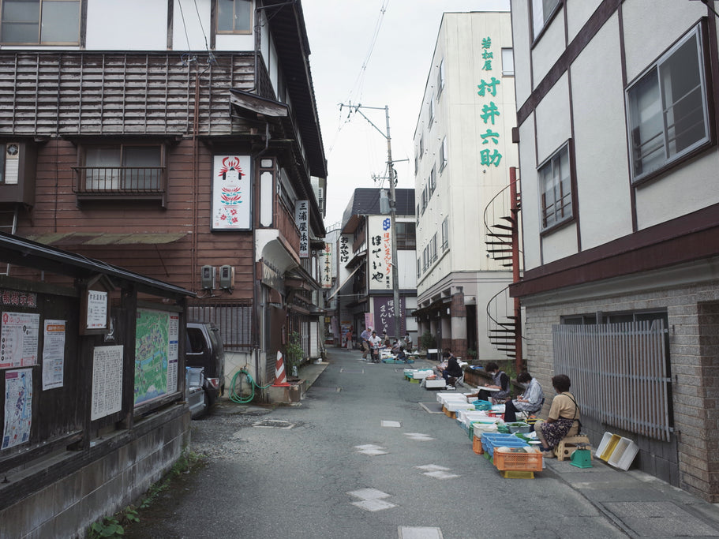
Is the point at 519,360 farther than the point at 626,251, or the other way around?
the point at 519,360

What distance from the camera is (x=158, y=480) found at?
22.5ft

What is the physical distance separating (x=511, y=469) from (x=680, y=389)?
2327mm

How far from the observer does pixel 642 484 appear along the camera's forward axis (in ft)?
22.9

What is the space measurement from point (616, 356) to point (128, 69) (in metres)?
13.5

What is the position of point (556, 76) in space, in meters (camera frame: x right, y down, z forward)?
(3.54, -3.49, 10.35)

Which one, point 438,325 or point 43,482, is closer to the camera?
point 43,482

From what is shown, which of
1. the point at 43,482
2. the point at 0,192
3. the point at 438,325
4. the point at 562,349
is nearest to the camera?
the point at 43,482

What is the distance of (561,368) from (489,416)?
170 centimetres

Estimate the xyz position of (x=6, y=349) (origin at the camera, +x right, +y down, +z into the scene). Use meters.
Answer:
(-2.33, 0.53, 3.88)

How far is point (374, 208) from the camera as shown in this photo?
53.7 meters

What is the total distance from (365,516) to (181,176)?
1147 cm

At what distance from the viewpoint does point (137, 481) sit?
20.2ft

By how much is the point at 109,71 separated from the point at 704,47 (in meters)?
13.9

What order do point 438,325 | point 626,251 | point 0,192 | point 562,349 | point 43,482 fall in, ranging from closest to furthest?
point 43,482
point 626,251
point 562,349
point 0,192
point 438,325

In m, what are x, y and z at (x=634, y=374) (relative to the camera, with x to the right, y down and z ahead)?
(3.64, 1.39, 7.60)

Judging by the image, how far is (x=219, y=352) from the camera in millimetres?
13027

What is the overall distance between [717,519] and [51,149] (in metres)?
15.9

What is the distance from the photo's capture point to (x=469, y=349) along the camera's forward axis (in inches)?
1015

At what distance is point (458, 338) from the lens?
82.7 feet

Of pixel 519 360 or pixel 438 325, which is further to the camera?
pixel 438 325

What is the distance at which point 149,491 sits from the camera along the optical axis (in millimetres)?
6492

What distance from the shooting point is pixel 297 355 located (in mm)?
18518
